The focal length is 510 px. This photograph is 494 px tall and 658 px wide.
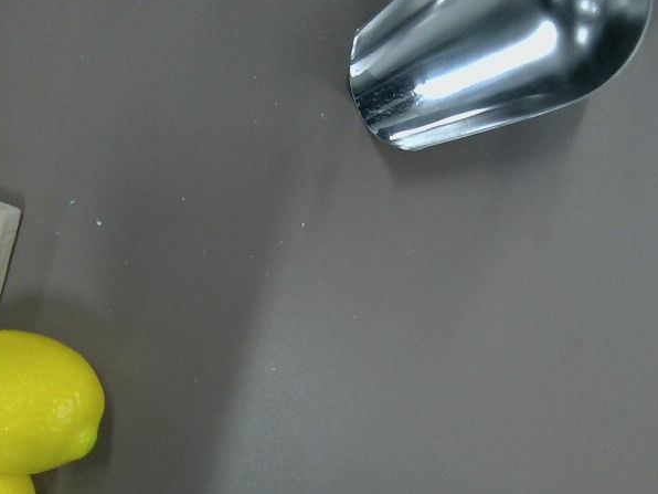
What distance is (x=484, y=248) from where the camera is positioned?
0.969ft

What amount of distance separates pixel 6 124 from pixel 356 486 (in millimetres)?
297

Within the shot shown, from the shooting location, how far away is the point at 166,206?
0.297 m

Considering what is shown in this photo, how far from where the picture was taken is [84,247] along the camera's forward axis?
300mm

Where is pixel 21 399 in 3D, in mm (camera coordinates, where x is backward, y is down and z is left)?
(-248, 74, 149)

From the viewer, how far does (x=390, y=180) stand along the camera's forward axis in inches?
11.54

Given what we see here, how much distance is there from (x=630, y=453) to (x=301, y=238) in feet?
0.765

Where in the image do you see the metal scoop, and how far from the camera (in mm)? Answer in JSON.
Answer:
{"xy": [492, 52], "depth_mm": 267}

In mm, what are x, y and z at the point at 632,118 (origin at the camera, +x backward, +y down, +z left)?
(-288, -73, -172)

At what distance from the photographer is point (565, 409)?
302mm

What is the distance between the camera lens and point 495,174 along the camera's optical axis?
0.956 feet

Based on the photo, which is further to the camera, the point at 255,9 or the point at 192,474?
the point at 192,474

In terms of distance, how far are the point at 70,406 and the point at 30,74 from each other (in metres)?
0.188

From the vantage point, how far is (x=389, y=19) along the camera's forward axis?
26.6cm

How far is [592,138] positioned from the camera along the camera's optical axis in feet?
0.949

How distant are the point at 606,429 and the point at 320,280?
191 mm
